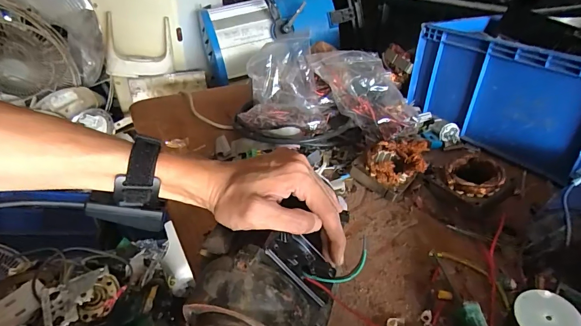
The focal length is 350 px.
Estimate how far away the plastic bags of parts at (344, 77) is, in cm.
67.2
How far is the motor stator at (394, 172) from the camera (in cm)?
52.8
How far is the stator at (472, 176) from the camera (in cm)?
47.8
